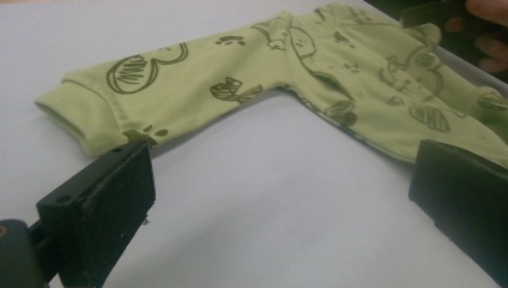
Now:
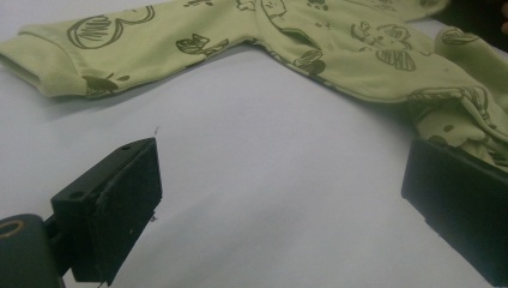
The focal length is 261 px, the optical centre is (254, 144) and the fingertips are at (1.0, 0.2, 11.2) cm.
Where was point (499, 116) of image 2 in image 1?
out of view
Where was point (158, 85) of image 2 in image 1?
[193, 136]
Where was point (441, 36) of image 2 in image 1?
[477, 97]
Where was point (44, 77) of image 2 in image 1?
[91, 137]
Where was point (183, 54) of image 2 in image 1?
[218, 101]
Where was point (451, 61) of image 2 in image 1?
[487, 127]
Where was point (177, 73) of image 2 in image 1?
[212, 123]
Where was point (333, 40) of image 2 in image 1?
[363, 86]
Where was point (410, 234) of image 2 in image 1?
out of view
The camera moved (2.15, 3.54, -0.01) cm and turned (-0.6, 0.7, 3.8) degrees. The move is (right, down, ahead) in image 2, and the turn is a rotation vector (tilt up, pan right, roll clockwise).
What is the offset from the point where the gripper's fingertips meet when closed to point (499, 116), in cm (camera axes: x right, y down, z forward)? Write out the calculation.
Match in image 1: out of view, so can't triangulate
Estimated depth ≈ 16.3 cm
Right of the camera ≈ 15.5 cm
Down from the camera ≈ -1.8 cm
Offset = (right, down, depth) - fingertips = (15.5, -1.8, 16.3) - (1.0, 0.2, 11.2) = (14.5, -2.0, 5.1) cm
Is that point where the fingertips would close? no
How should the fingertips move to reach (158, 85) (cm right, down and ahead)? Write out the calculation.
Match in image 1: (193, 136)
Lens distortion: small
Without the rotation = (193, 136) rotated by (0.6, -0.7, -3.8) degrees = (189, 137)
Shift in y = 137 - 85 = 52 px
Pixels from centre = 137 - 144 = -7 px
Depth = (focal length × move down - pixels from centre × move ahead) / shift = (261 × 3.54 - (-7) × (-0.01)) / 52 = (923.94 - 0.07) / 52 = 923.87 / 52 = 17.8 cm
Right of the camera = (x - centre x) × depth / focal length = (158 - 254) × 17.8 / 261 = -6.5 cm
Down from the camera = (y - centre y) × depth / focal length = (85 - 144) × 17.8 / 261 = -4.0 cm
Offset = (right, down, depth) - fingertips = (-6.5, -4.0, 17.8) - (1.0, 0.2, 11.2) = (-7.5, -4.2, 6.6) cm
Is that point where the fingertips would close? no
